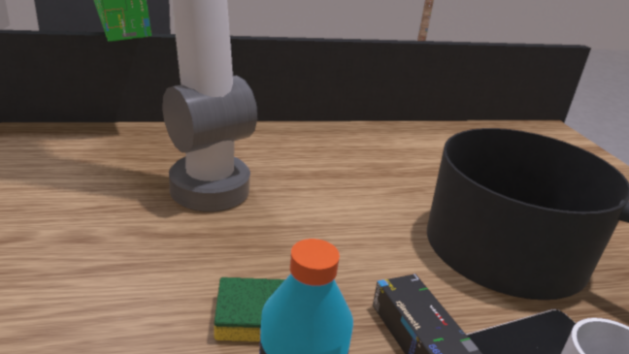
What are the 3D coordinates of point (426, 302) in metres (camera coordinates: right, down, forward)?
(0.107, 0.120, 0.505)

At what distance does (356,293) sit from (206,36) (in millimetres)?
330

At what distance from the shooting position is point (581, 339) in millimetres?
434

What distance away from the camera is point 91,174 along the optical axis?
2.337 feet

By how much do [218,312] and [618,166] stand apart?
2.442 ft

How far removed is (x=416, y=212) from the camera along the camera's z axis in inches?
27.87

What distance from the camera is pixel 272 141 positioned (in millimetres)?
858

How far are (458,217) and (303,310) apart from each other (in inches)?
12.28

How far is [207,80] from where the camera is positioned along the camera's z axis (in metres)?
0.60

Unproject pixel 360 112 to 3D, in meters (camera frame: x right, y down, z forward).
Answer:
(0.083, -0.119, 0.955)

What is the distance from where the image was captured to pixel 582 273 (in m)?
0.57

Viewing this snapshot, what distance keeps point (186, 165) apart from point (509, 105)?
25.75 inches

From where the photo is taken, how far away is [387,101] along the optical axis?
37.62 inches

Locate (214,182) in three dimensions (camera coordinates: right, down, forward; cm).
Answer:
(-12.8, 0.7, 65.7)

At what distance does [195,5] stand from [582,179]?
1.675 ft

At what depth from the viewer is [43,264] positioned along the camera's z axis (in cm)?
54.4

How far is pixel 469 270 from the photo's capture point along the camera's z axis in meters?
0.59
